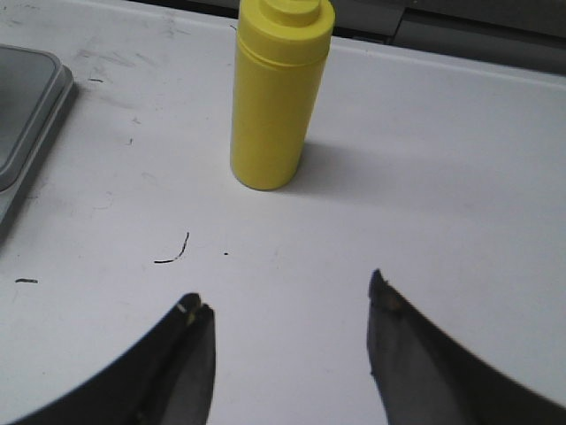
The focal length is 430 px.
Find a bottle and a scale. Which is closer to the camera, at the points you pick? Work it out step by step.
Bottle: at (284, 34), depth ≈ 25.9 cm
Scale: at (36, 84), depth ≈ 37.4 cm
Compare the depths: 25.9 < 37.4
Closer to the camera: bottle
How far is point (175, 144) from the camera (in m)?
0.407
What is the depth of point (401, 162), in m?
0.435
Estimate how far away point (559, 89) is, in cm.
53.0
